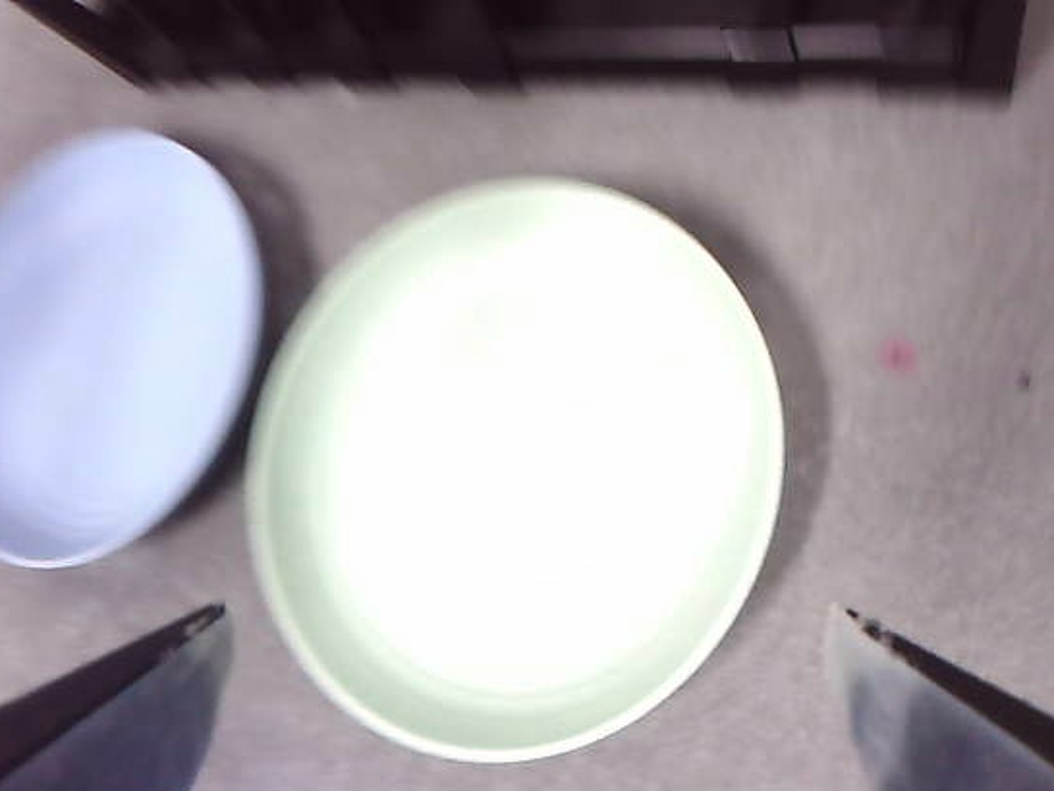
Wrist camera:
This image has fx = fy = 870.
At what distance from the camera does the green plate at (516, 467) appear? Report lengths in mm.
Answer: 323 mm
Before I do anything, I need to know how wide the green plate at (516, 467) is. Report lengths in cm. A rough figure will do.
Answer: 21 cm
